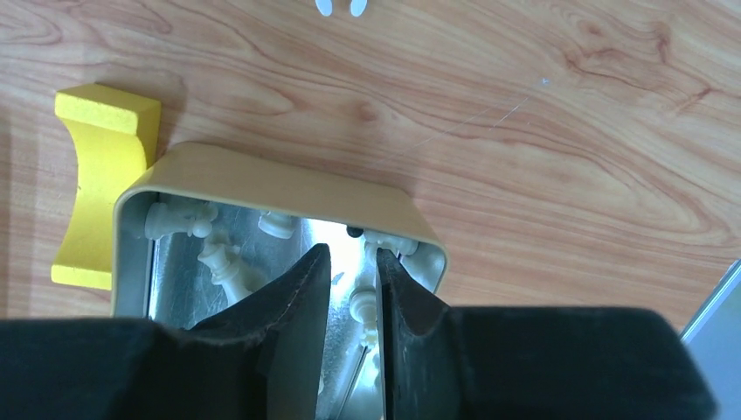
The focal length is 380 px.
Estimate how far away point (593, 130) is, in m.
0.184
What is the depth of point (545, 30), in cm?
16.0
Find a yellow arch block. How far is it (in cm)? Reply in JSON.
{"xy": [109, 117], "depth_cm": 12.4}
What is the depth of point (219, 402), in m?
0.049
